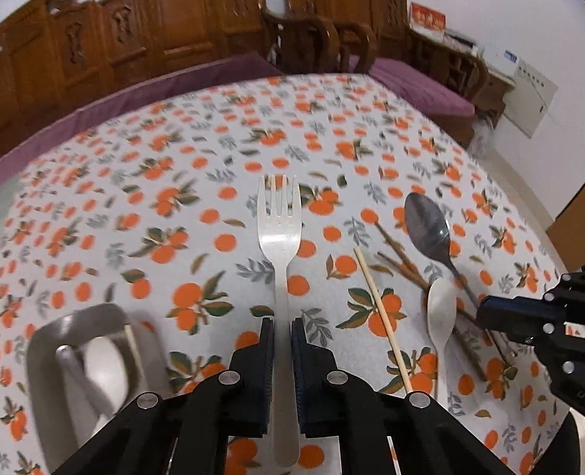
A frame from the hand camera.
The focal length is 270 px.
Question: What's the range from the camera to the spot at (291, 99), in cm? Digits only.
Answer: 45.0

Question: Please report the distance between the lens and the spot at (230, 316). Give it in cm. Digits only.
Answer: 21.2

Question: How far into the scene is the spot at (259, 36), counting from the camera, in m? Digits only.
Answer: 0.896

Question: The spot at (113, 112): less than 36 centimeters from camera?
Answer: no

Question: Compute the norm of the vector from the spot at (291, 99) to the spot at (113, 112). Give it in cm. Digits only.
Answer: 64.5

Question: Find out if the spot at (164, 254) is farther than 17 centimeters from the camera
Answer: yes

